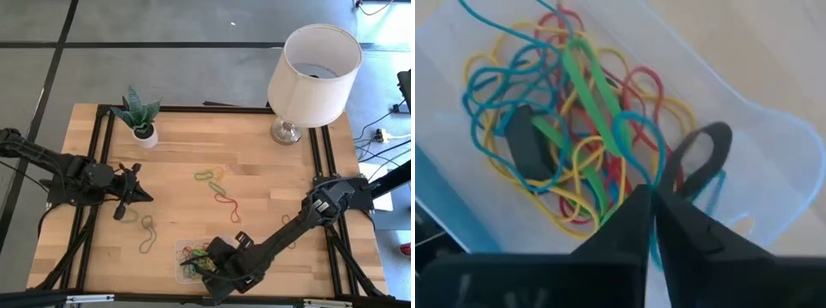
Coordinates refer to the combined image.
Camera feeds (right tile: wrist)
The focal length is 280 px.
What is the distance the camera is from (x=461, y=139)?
19.7 cm

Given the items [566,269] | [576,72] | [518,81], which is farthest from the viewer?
[518,81]

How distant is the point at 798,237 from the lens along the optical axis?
190 millimetres

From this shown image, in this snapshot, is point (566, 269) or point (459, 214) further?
point (459, 214)

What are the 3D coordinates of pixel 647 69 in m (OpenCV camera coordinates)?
(0.019, -0.058, 0.191)

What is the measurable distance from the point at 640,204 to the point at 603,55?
0.451 feet

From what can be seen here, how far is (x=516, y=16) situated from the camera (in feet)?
0.639

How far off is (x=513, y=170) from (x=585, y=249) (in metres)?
0.127

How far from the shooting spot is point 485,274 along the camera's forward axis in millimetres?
34

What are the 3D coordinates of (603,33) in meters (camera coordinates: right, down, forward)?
(-0.012, -0.083, 0.192)

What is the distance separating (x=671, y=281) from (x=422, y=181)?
193 mm

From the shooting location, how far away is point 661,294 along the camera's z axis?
194 millimetres

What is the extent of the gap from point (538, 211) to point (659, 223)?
0.410 ft

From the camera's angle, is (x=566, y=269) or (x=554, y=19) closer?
(x=566, y=269)

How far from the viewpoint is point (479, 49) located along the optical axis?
0.196m

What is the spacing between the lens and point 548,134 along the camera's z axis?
0.171 metres

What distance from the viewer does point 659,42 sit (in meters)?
0.191
